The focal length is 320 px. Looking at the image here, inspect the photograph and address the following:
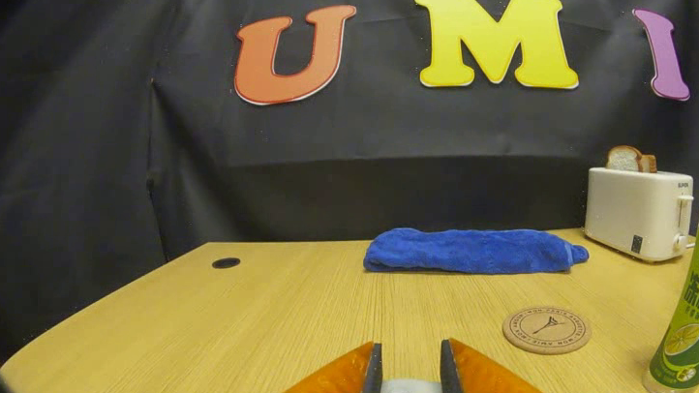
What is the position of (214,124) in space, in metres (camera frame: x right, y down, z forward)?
(-0.330, -0.198, 0.681)

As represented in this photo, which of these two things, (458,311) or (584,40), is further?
(584,40)

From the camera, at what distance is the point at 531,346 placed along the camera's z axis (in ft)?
0.64

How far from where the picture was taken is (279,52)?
25.72 inches

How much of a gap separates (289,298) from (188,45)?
0.81m

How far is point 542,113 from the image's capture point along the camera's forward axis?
0.50 metres

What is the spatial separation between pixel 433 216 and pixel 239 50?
0.66 metres

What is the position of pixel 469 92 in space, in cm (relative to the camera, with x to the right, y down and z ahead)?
(22.1, -23.5, 53.9)

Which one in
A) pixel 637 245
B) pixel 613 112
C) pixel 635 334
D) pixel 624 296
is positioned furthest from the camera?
pixel 613 112

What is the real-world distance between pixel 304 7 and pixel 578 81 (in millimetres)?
668

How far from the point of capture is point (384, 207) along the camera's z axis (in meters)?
0.60

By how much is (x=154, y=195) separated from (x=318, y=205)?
46.8 cm

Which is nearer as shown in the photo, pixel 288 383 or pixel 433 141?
pixel 288 383

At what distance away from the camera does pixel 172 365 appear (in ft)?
0.69

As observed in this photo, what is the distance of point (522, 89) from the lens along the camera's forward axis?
0.51 metres

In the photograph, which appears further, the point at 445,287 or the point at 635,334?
the point at 445,287

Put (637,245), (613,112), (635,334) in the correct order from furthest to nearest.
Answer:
1. (613,112)
2. (637,245)
3. (635,334)

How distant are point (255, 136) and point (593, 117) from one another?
28.23 inches

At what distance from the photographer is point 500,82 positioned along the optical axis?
0.52 m

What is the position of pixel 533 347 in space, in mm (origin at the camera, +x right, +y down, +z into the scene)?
(147, 141, 193)

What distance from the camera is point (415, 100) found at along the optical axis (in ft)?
1.86

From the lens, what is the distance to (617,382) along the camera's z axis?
11.8cm

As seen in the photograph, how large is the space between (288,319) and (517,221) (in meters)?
0.47
